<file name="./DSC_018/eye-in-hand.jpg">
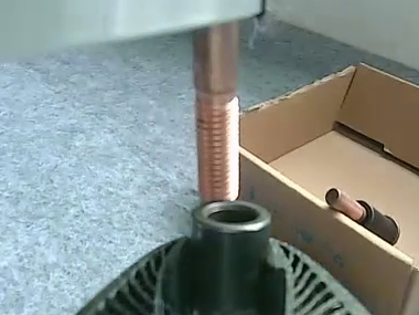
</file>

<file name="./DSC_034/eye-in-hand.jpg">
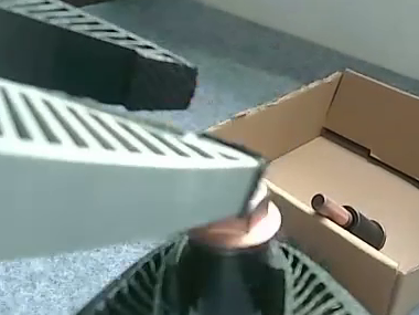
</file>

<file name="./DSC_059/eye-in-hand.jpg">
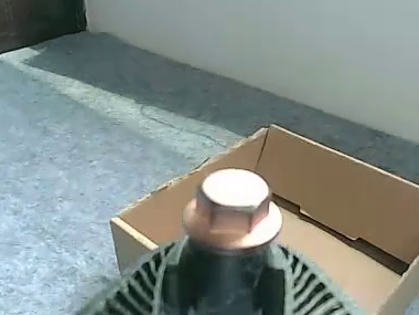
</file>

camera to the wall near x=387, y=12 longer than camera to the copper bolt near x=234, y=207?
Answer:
Yes
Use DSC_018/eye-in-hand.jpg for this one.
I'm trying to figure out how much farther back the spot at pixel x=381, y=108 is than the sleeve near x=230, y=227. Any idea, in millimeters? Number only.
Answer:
257
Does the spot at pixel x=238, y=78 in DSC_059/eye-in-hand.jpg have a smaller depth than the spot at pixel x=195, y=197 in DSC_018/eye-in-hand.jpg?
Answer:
No
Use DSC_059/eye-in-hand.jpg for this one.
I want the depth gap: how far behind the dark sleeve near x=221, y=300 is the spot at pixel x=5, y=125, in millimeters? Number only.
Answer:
400
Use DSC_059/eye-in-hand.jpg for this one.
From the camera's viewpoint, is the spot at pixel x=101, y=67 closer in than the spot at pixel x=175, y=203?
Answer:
No
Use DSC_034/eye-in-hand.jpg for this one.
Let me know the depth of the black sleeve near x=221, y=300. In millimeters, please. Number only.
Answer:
109
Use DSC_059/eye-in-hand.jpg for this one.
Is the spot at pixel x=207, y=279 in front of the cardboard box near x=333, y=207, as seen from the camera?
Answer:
Yes
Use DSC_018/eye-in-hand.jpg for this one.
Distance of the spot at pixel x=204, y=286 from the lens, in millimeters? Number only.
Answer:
111
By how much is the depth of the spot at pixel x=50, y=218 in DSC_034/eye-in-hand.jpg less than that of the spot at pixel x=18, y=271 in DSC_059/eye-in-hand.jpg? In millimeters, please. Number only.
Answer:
277
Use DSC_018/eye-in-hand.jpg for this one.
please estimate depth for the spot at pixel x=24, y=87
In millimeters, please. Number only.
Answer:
481
